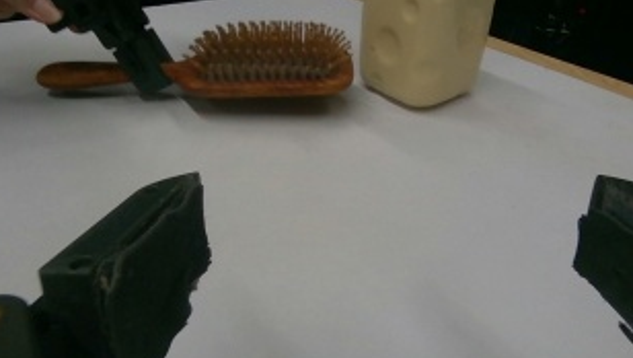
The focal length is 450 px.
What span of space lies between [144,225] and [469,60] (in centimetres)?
32.5

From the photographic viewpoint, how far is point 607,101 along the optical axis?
15.02 inches

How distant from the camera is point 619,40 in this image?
62.02 inches

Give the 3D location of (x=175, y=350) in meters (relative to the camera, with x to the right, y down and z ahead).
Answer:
(-0.056, 0.068, 0.182)

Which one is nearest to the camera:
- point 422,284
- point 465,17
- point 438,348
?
point 438,348

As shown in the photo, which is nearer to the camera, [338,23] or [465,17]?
[465,17]

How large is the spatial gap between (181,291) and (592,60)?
6.809 feet

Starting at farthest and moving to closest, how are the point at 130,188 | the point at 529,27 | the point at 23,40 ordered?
the point at 529,27 > the point at 23,40 > the point at 130,188

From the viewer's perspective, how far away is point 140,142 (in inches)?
12.12

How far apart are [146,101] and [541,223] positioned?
296 millimetres

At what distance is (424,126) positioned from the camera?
1.104ft

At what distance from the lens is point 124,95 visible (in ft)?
1.202

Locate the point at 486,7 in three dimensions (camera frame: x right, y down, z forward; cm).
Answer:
(12.8, -12.9, 32.5)

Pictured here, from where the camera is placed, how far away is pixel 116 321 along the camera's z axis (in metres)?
0.065

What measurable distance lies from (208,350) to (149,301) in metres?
0.120

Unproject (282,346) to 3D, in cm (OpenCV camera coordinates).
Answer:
(-1.3, 6.8, 18.4)

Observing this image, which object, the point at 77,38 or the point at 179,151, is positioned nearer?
the point at 179,151

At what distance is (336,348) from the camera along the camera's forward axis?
183 millimetres

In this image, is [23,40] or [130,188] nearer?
[130,188]

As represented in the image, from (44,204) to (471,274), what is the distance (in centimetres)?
23.2

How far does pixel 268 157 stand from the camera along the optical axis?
11.69 inches

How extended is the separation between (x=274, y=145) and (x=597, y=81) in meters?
0.379

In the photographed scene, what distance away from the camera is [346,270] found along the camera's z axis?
217 mm
